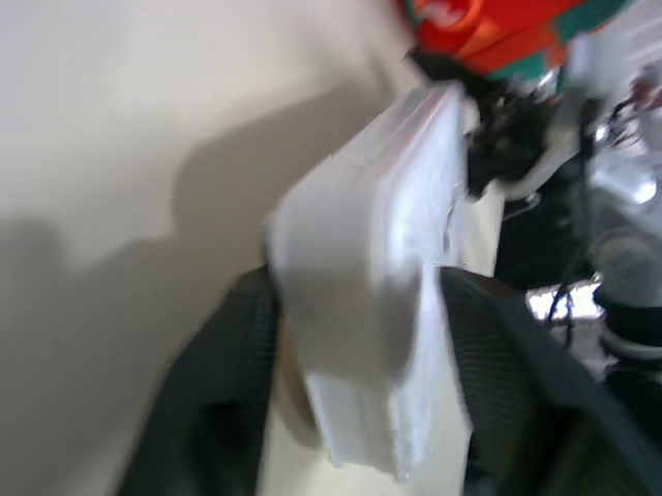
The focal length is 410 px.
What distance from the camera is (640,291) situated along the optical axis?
13.33 inches

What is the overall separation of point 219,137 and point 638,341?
0.409 meters

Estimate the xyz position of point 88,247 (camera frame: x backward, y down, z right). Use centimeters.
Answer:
(-9.3, -0.1, -5.6)

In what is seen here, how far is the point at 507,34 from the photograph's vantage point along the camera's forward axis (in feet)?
1.252

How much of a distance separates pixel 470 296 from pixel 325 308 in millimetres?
31

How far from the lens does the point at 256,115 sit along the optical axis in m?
0.157

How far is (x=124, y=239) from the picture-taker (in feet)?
0.329

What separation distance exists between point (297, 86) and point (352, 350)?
0.140 m

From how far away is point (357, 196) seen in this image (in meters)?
0.087

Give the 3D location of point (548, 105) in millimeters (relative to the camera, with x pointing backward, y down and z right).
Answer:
(-242, -87, 131)

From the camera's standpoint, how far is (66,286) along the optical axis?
0.290 ft

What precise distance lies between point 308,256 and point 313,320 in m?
0.016

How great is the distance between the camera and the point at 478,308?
0.081 m

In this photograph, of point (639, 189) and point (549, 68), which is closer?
point (639, 189)

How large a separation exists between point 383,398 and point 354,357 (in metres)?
0.014

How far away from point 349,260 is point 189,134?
74 millimetres

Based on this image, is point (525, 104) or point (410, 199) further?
point (525, 104)

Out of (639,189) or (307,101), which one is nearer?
(307,101)

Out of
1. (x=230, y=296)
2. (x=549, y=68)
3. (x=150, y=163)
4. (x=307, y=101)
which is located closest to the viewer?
(x=230, y=296)

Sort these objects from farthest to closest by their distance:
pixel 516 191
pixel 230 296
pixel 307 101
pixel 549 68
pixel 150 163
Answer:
pixel 549 68, pixel 516 191, pixel 307 101, pixel 150 163, pixel 230 296

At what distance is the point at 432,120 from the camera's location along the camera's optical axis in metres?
0.163

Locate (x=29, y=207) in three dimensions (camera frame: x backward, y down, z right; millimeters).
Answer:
(-85, -9, -63)

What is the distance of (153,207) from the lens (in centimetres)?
10.9
